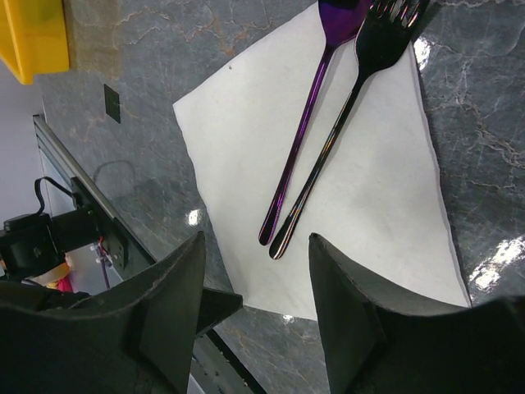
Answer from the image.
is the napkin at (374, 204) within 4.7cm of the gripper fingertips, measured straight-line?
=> no
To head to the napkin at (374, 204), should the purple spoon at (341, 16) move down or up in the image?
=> down
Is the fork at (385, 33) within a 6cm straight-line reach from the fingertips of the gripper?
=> no
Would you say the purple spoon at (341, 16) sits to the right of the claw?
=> yes
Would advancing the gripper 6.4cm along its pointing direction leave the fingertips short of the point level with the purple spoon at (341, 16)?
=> yes
